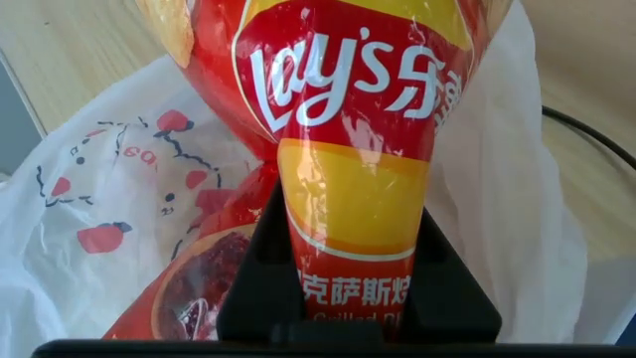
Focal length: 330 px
In camera coordinates, the spot at (x=460, y=169) has a depth of 0.219 m.
The spot at (x=37, y=124) is at a depth of 0.287 m.
The segment joining the spot at (x=37, y=124) and the spot at (x=526, y=189) has a length of 0.385 m.
The direct distance between the spot at (x=67, y=39) and the spot at (x=111, y=57) works out to 0.061 m.
The spot at (x=451, y=133) has a depth from the camera of 0.223 m.
